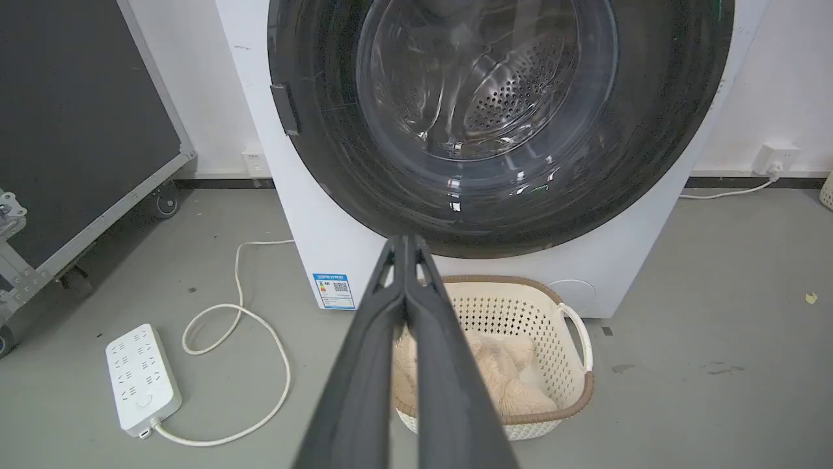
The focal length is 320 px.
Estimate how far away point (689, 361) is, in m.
0.582
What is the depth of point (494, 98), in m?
0.430
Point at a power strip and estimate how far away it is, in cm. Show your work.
Position in the image: (146, 391)
Edge pixels: (113, 392), (170, 371)
Apparent size = √((170 - 113)² + (392 - 371)²) = 61 px
Real size ≈ 10.7 cm
Depth = focal length · real size / apparent size = 320 · 10.7 / 61 = 56.1 cm
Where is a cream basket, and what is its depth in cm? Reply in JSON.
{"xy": [504, 305], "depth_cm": 59.2}
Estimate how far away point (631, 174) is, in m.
0.386
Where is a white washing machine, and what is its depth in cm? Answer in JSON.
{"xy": [487, 124], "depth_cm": 45.3}
